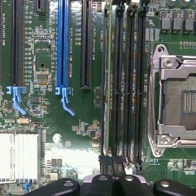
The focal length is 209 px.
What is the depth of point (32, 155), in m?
0.181
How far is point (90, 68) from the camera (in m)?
0.187
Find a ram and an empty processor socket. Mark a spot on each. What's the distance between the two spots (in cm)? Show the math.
Ram: pixel (108, 74), depth ~ 18.4 cm
Empty processor socket: pixel (192, 107), depth ~ 19.0 cm
Gap in the image plane ~ 8.2 cm
Depth gap = 19.0 - 18.4 = 0.6 cm
Distance = sqrt(gap in the image plane**2 + depth gap**2) = sqrt(8.2**2 + 0.6**2) = 8.2 cm
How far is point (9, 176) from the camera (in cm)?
18.1
